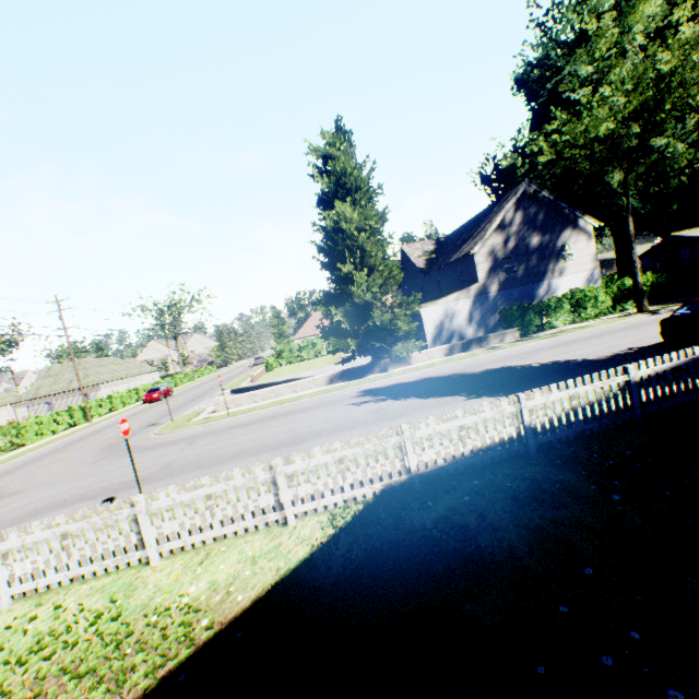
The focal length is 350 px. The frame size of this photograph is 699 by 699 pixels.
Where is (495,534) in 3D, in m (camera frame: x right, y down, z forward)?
(2.11, 2.68, 5.06)

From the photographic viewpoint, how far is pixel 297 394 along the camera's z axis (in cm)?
2116

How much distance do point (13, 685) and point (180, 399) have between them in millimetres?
34340

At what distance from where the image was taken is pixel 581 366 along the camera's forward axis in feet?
43.4

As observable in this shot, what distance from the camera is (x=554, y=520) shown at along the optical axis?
508 centimetres

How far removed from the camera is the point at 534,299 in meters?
27.4

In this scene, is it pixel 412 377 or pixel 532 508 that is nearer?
pixel 532 508

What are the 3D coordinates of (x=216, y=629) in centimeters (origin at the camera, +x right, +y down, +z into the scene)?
(-168, 354, 442)

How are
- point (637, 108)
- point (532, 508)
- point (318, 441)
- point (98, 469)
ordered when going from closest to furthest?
point (532, 508) < point (318, 441) < point (98, 469) < point (637, 108)

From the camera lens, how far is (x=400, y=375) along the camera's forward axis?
1978cm

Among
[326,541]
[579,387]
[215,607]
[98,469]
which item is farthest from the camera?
[98,469]

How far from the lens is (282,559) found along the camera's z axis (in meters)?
5.61

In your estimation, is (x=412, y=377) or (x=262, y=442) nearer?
(x=262, y=442)

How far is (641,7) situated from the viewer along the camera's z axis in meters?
15.6

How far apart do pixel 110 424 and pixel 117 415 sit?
533 centimetres

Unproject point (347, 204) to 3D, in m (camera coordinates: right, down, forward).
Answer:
(-0.10, -8.77, 21.17)

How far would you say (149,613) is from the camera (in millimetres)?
5055

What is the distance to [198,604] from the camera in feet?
16.5

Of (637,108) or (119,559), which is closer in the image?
(119,559)

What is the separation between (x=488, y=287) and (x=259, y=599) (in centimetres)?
2642

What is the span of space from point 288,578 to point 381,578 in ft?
4.65

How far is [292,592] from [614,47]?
4156cm

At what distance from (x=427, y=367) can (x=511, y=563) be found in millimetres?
16095
